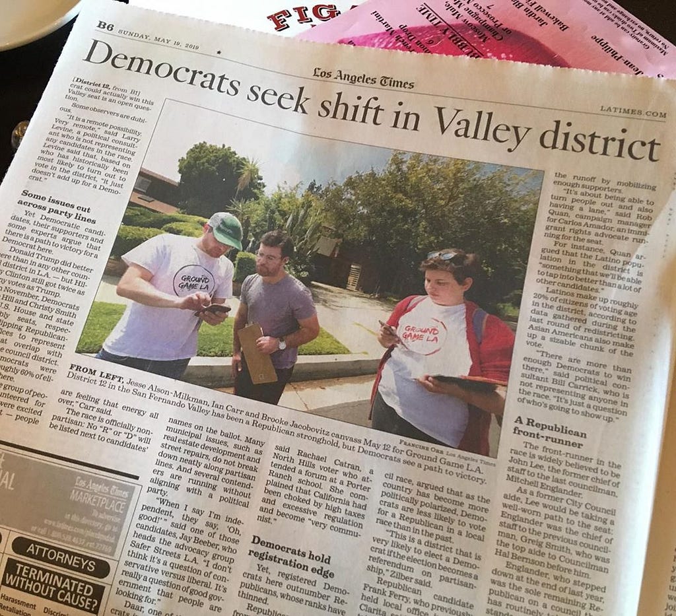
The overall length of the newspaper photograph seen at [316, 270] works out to 18.0 cm.
